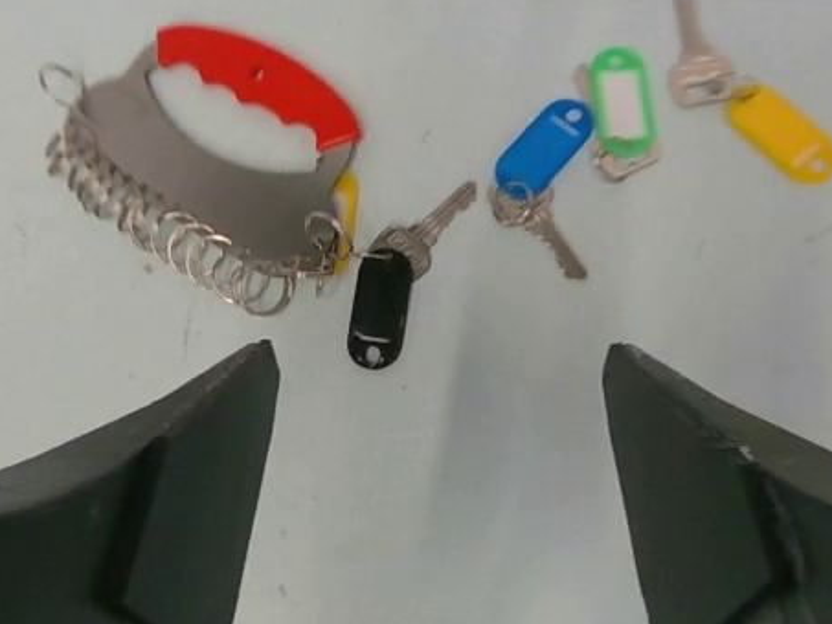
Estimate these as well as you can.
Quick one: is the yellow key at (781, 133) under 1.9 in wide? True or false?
True.
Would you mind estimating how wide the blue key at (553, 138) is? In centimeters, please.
Approximately 2.2 cm.
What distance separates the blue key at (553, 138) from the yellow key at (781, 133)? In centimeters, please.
8.7 cm or so.
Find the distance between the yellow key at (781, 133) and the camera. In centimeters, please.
It's 27.6 cm away.
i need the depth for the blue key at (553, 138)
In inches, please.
11.4 in, roughly.
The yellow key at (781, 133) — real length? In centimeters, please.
4.8 cm, roughly.
